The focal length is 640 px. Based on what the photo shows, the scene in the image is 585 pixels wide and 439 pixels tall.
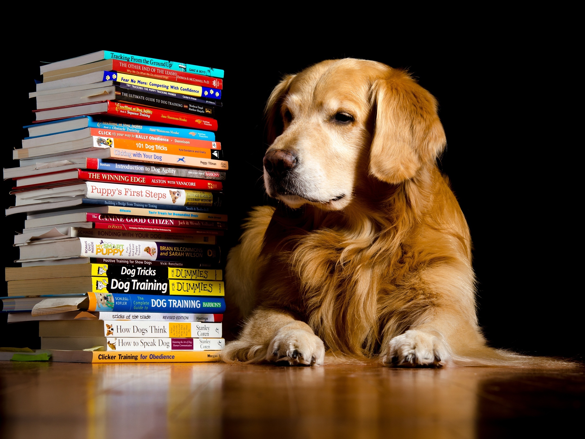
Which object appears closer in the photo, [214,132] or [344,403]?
[344,403]

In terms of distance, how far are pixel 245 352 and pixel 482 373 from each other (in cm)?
84

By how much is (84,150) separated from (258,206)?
4.03 ft

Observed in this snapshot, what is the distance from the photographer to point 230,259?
131 inches

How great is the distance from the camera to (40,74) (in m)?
2.55

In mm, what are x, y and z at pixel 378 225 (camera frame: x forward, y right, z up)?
(2444, 326, -23)

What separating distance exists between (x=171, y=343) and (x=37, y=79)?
3.92 ft

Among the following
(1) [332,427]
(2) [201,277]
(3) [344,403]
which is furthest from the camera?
(2) [201,277]

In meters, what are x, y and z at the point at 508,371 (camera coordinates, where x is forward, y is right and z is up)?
(1.84, 0.62, -0.43)

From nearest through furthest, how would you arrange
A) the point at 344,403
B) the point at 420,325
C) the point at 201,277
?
the point at 344,403 < the point at 420,325 < the point at 201,277

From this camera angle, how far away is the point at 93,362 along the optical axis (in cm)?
220

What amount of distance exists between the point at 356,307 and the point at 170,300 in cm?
71

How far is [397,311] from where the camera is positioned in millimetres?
2289

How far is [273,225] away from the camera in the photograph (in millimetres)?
2669

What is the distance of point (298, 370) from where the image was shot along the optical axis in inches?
72.8

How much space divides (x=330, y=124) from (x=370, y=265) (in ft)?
1.83

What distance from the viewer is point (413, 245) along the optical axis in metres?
2.37

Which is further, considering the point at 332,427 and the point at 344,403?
the point at 344,403

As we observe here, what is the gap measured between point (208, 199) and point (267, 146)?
1.66 feet

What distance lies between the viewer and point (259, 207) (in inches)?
134

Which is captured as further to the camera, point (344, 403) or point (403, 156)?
point (403, 156)

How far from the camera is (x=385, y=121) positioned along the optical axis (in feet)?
7.92

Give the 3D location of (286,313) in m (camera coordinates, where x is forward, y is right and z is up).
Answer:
(2.41, -0.02, -0.35)
